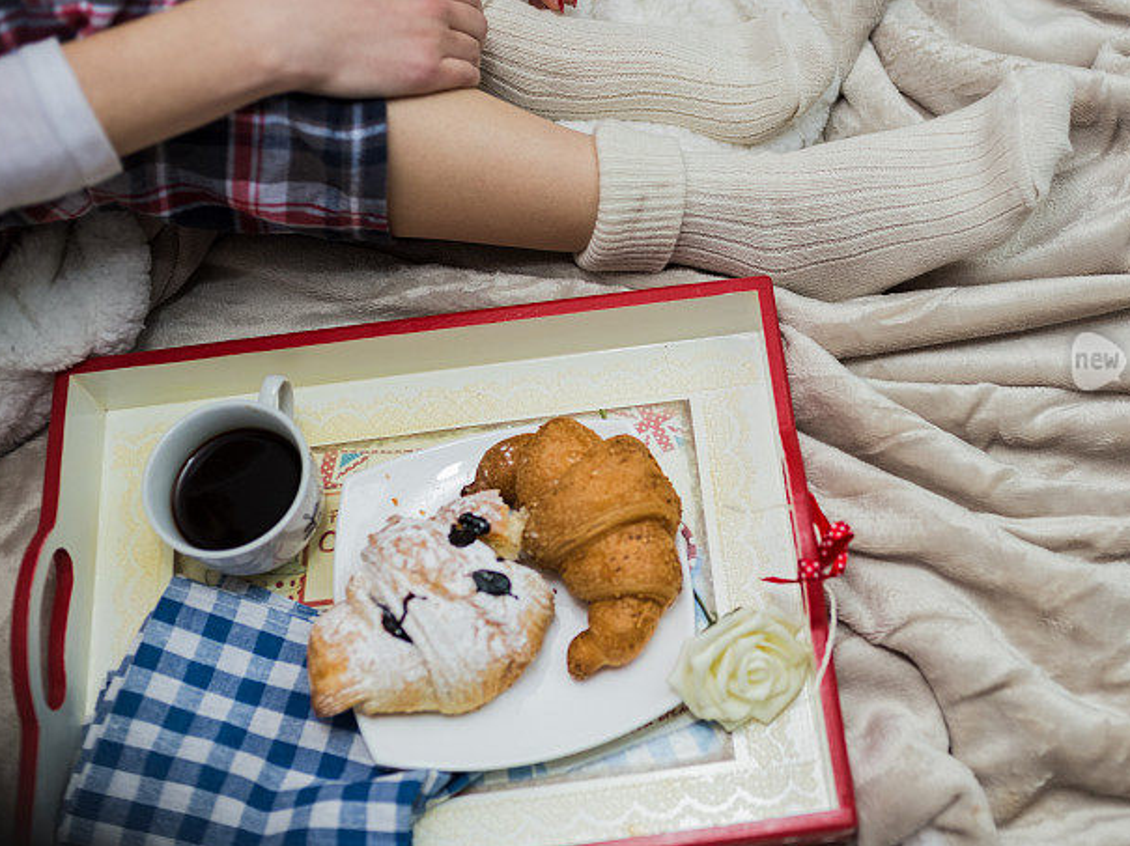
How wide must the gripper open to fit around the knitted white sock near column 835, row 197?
About 10 cm
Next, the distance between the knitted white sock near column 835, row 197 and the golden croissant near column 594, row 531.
About 27 cm
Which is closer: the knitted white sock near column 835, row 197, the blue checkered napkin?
The blue checkered napkin
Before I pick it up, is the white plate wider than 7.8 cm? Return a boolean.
True
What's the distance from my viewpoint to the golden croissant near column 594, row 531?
About 74 cm
